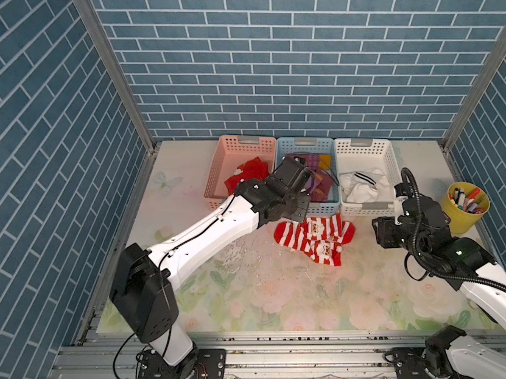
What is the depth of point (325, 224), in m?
0.999
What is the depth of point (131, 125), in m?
1.138
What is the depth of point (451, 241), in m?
0.578
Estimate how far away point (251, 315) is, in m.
0.834
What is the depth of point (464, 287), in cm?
52.3
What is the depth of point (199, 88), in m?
1.067
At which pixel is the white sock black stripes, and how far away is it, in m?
(364, 189), 1.005 m
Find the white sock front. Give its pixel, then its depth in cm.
(373, 176), 107.3 cm
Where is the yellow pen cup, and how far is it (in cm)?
(466, 203), 92.4 cm
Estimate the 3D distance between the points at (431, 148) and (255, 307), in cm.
89.7
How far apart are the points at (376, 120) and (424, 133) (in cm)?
22.3
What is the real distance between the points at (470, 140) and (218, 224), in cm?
102.2
